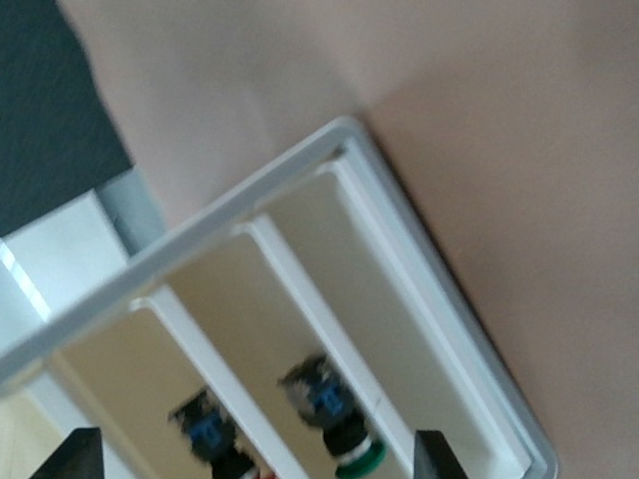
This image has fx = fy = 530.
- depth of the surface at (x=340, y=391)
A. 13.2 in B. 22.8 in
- A
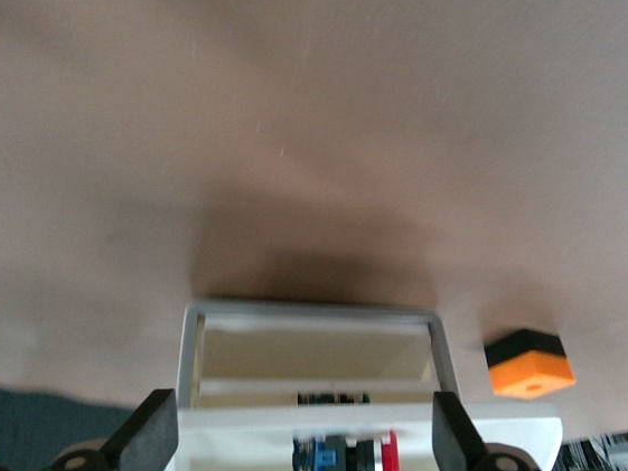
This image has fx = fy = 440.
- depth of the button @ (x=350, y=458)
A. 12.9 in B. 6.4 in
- A
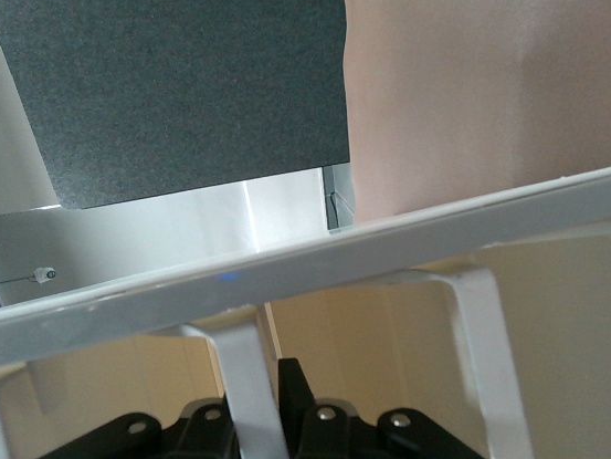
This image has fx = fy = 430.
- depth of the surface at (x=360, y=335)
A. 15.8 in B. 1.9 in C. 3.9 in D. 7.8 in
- D
